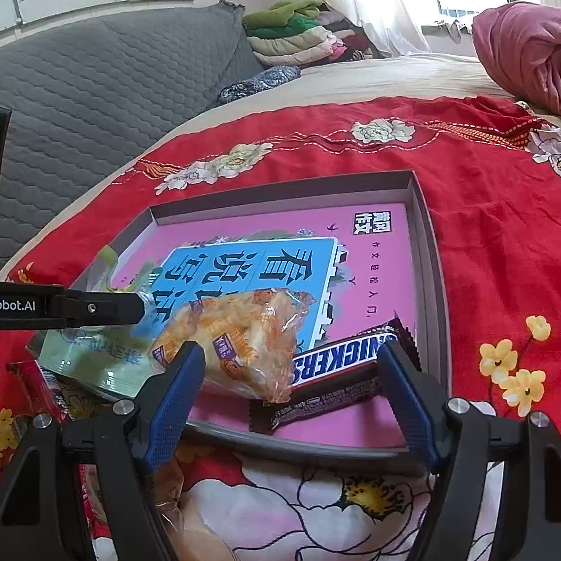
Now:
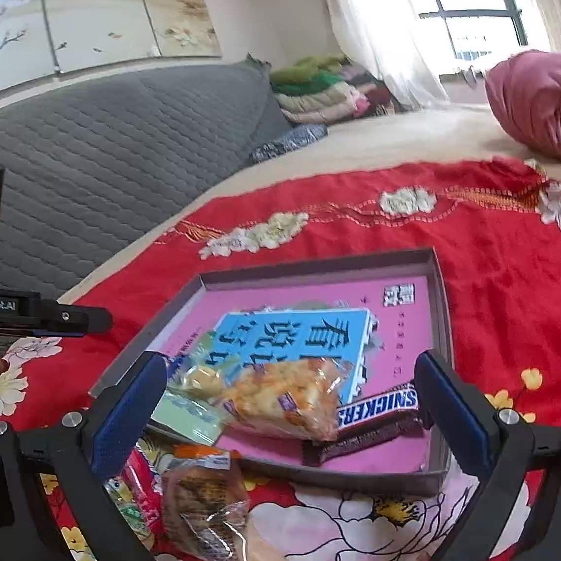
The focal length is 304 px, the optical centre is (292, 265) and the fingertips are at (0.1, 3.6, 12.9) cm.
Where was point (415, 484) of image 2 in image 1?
[399, 461]
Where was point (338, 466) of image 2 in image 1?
[295, 435]
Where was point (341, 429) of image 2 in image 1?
[297, 385]
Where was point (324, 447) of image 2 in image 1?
[277, 410]
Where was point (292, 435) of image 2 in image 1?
[234, 392]
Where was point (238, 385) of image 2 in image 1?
[172, 327]
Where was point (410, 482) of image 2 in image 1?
[391, 460]
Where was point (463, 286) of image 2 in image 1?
[449, 216]
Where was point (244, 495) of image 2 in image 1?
[177, 470]
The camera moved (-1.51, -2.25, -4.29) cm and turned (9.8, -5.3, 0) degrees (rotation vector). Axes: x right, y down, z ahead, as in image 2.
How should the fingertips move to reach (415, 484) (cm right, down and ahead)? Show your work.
In image 1: (399, 461)
Lens distortion: too large to triangulate
Depth ≈ 11.5 cm
Right of the camera ≈ 6.3 cm
Down from the camera ≈ 11.1 cm
Offset = (right, down, depth) - fingertips = (6.3, 11.1, 11.5) - (0.1, 3.6, 12.9) = (6.2, 7.5, -1.4) cm
Between the fingers? no
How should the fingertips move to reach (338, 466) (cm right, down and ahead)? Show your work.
In image 1: (295, 435)
Lens distortion: too large to triangulate
Depth ≈ 15.2 cm
Right of the camera ≈ 2.8 cm
Down from the camera ≈ 12.1 cm
Offset = (right, down, depth) - fingertips = (2.8, 12.1, 15.2) - (0.1, 3.6, 12.9) = (2.7, 8.5, 2.3) cm
Between the fingers? no
